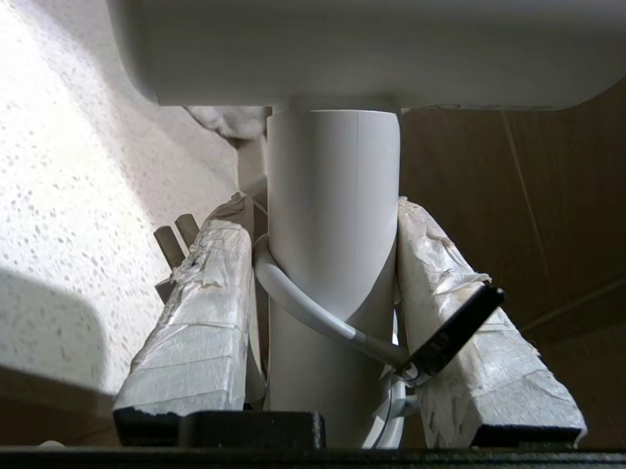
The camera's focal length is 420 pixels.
The photo places pixel (129, 252) at a depth of 32.7 centimetres.
Pixel (182, 149) is at a depth of 46.4 centimetres.
From the camera's viewpoint, the closer of pixel (62, 337) and pixel (553, 262) is pixel (62, 337).
The camera's distance to pixel (595, 227) comes out to 64.8 centimetres.
Measured from the camera, pixel (550, 288) is 76.3 centimetres away.
The z-distance from the camera to pixel (106, 165) is 34.0 centimetres.
